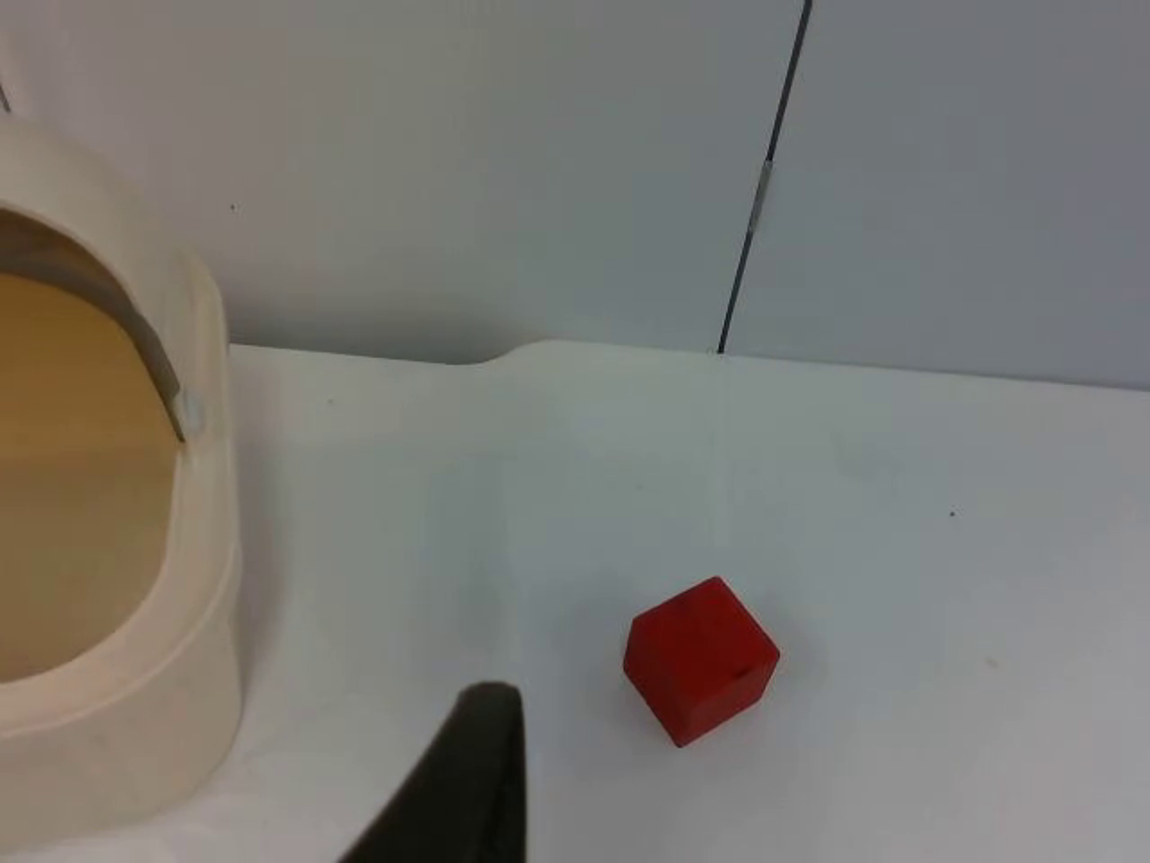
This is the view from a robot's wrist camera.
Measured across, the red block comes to 6.8 cm.
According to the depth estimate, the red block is 49.8 cm from the camera.
